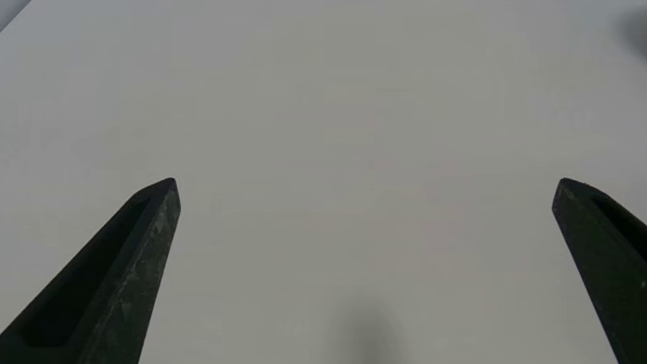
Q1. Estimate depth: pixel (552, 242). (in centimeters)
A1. 22.4

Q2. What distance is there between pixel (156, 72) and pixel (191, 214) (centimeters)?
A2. 13.8

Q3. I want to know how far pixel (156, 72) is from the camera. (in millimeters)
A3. 338

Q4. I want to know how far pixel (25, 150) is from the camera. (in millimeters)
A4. 279

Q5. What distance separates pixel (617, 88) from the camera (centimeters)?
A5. 31.5

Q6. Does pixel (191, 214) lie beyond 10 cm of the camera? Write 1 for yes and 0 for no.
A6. 1

